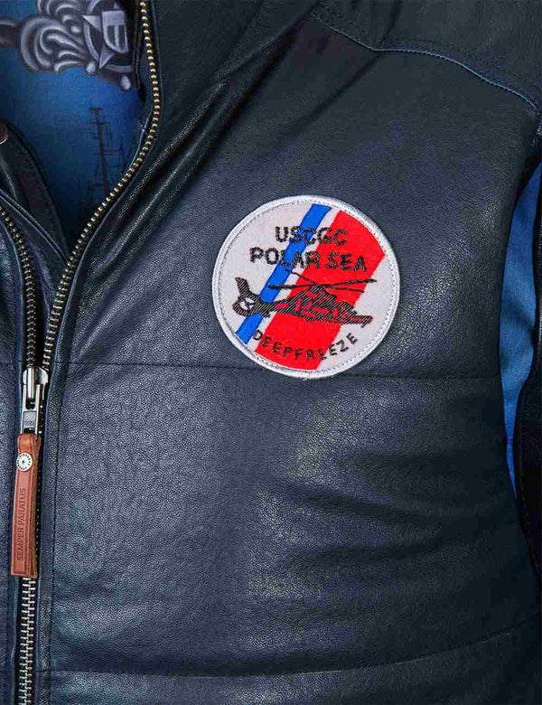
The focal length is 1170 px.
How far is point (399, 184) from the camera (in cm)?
54.9
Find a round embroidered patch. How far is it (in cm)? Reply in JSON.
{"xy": [306, 286], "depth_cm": 54.6}
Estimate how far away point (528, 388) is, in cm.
58.7
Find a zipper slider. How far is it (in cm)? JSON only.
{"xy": [27, 477], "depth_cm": 54.6}
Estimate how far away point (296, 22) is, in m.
0.561
